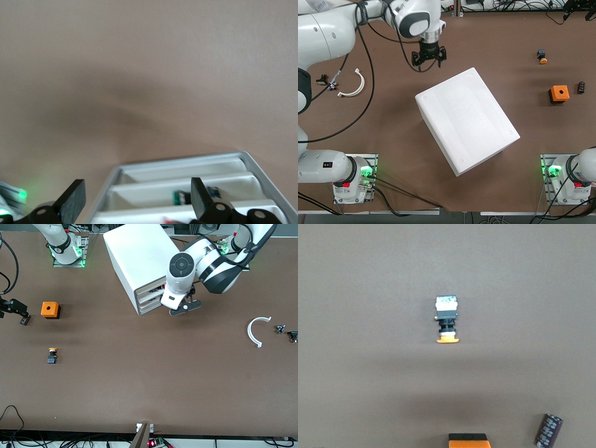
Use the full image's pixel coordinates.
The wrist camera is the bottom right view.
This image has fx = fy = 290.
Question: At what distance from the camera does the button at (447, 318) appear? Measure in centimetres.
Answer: about 48 centimetres

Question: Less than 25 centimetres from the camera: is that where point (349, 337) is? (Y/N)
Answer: N

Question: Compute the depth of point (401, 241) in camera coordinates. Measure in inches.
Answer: about 20 inches

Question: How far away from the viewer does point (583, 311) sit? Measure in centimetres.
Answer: about 52 centimetres

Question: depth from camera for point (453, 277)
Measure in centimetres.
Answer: about 51 centimetres

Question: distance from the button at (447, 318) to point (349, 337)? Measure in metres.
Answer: about 0.18 metres

